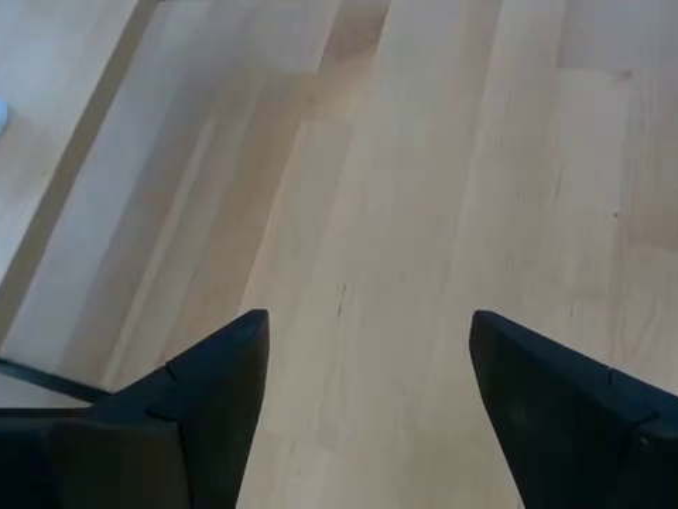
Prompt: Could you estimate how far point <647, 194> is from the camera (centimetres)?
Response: Depth: 28.6 centimetres.

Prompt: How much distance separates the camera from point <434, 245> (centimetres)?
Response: 31.0 centimetres.

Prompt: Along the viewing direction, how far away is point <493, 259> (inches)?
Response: Somewhere near 11.7 inches.

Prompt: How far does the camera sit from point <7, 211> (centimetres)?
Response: It's roughly 21.9 centimetres from the lens.

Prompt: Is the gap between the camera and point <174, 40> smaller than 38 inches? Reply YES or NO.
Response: YES

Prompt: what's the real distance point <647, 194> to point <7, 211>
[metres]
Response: The distance is about 0.361 metres.

